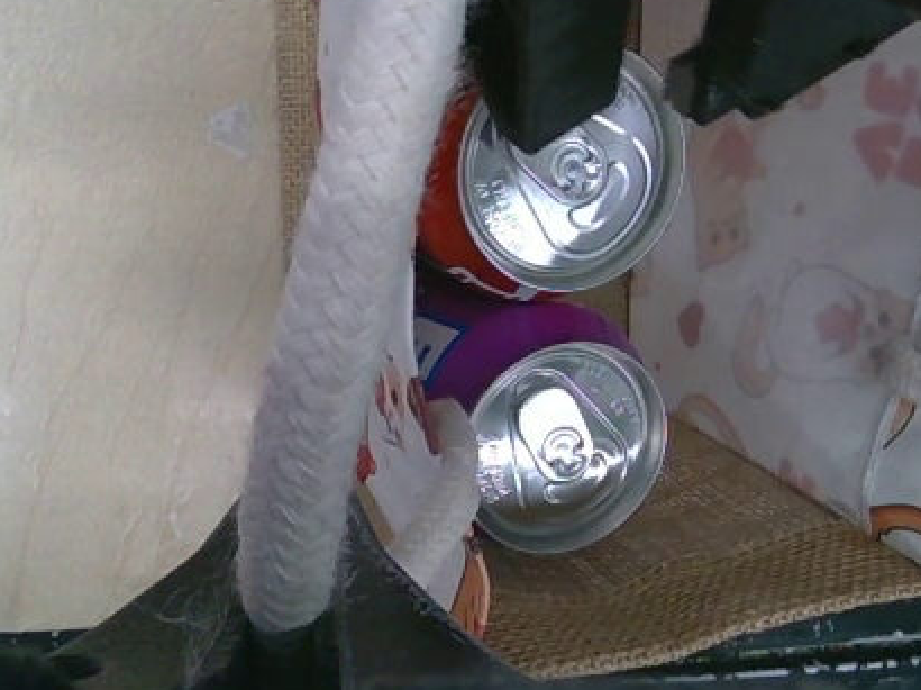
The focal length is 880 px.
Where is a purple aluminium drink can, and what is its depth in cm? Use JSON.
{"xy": [551, 378], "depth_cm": 20.3}
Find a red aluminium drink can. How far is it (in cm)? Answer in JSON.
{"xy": [560, 219], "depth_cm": 19.1}
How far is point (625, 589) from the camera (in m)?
0.20
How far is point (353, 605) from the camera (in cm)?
8.9
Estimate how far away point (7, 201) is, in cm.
27.0
